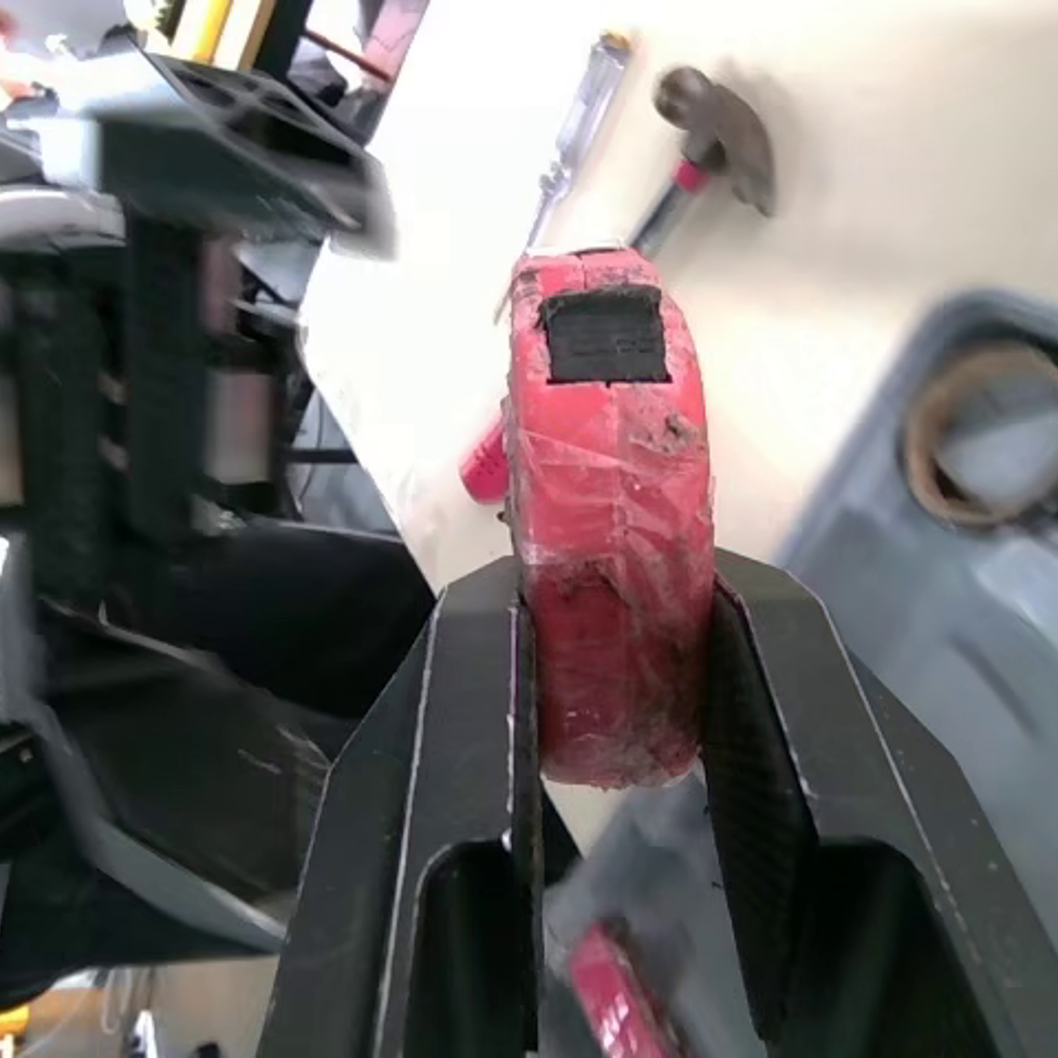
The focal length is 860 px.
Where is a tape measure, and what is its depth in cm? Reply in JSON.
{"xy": [611, 508], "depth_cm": 7.7}
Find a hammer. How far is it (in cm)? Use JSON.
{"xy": [708, 133], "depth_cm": 27.3}
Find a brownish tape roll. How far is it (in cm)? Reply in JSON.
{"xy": [1006, 428], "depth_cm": 17.9}
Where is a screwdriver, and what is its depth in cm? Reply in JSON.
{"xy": [578, 122], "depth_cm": 36.6}
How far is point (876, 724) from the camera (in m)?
0.065
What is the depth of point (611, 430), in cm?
7.8
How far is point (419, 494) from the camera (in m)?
0.418
